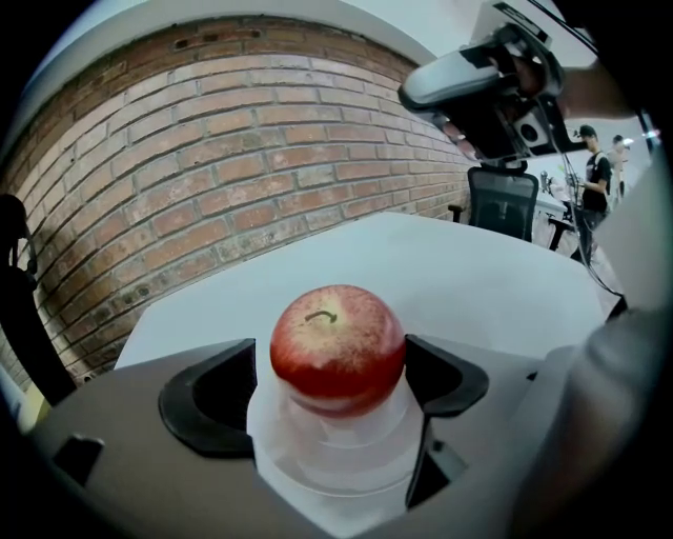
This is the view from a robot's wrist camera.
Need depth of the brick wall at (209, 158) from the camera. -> I'd estimate 24.5 centimeters.
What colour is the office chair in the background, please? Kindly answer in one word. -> Black
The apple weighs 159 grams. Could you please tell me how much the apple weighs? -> The apple weighs 159 grams.
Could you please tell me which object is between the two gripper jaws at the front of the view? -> An apple is between the two gripper jaws.
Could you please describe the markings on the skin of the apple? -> The apple's skin has pale, yellowish speckles and streaks, mostly around the stem.
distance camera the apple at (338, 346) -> Depth: 6.6 centimeters.
